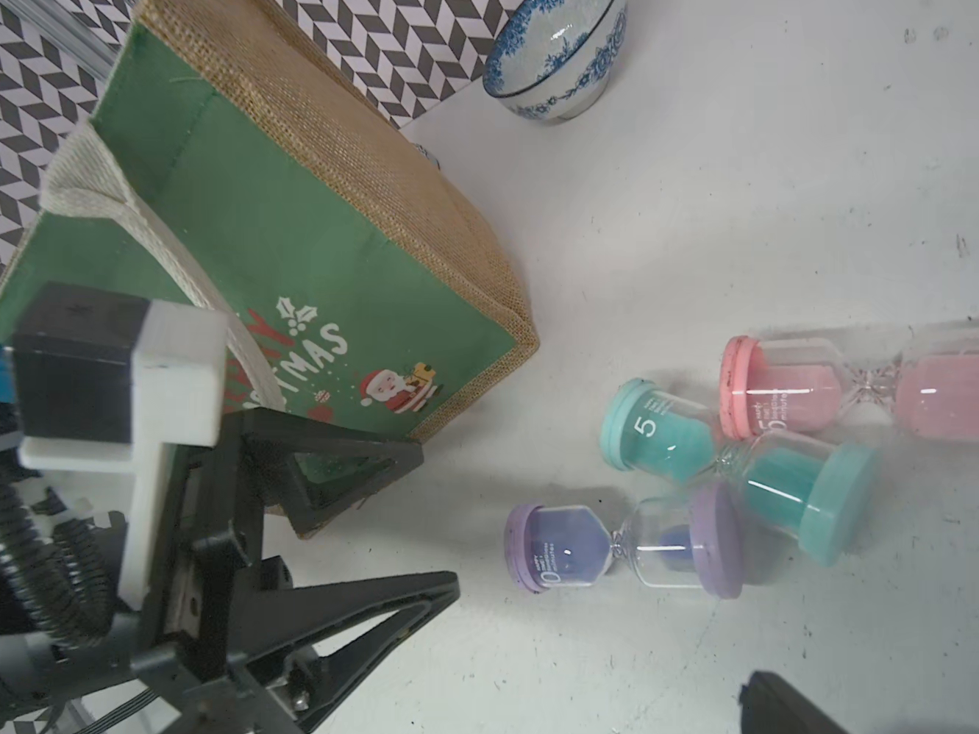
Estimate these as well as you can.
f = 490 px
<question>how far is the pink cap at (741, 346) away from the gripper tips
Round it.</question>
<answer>The gap between the jaw tips and the pink cap at (741, 346) is about 7 inches.</answer>
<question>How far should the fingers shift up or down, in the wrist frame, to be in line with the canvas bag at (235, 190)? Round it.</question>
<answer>The TCP, moving up or down in the tool frame to center on the canvas bag, needs to go 3 inches up.</answer>
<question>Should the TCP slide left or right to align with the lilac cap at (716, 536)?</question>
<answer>Horizontally, the lilac cap at (716, 536) is offset from the gripper to the right.</answer>
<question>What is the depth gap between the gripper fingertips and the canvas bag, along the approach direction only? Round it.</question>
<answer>Along where the gripper points, the separation between its tips and the canvas bag is 7 inches.</answer>
